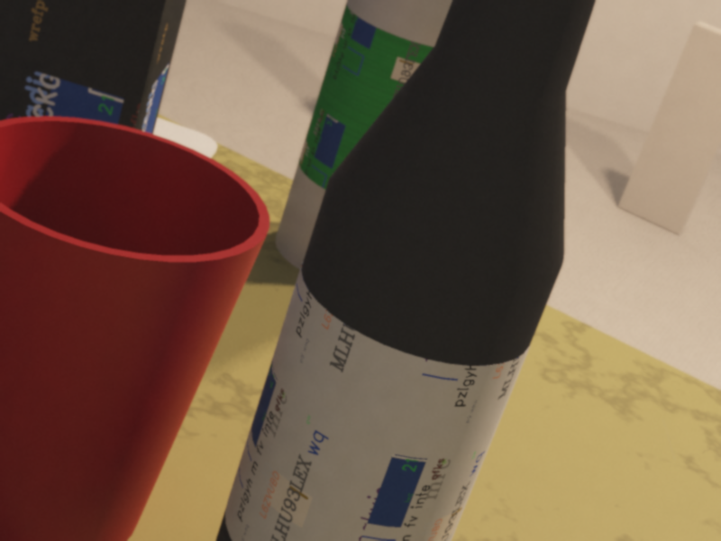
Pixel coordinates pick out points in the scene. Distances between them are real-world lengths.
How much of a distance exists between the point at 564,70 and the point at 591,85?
351.7cm

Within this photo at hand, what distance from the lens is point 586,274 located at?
2717 millimetres

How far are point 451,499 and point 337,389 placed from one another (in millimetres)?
45

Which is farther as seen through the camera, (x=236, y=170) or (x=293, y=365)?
(x=236, y=170)

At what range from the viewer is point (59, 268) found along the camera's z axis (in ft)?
1.085

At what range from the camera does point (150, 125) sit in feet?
2.073

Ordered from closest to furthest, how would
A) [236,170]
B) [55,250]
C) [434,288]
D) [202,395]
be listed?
[434,288] → [55,250] → [202,395] → [236,170]

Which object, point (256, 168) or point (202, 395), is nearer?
point (202, 395)

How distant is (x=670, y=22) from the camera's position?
3657 millimetres

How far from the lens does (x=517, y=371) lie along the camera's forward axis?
331 millimetres

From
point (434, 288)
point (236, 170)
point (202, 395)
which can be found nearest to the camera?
point (434, 288)

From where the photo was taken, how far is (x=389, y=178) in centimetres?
30.5

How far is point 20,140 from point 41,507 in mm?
103

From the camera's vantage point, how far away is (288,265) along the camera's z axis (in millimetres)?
603

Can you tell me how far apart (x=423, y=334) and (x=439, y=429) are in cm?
2.7

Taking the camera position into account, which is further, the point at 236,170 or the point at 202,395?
the point at 236,170

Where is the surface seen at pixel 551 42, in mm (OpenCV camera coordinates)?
(41, -49, 295)

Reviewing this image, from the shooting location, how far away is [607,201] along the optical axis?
3156 mm

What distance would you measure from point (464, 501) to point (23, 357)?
0.119m

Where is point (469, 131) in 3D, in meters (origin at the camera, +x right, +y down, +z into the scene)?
(0.024, -0.031, 0.298)

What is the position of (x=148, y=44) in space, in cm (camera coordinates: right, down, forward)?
(-8.8, -9.4, 56.4)

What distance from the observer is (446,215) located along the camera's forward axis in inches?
11.80

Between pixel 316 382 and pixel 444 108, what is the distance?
72mm
